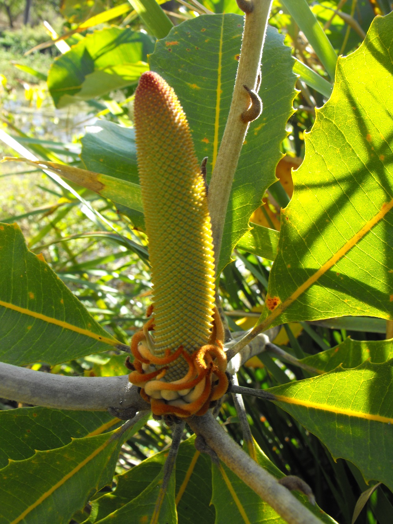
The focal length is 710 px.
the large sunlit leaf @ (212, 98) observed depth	27cm
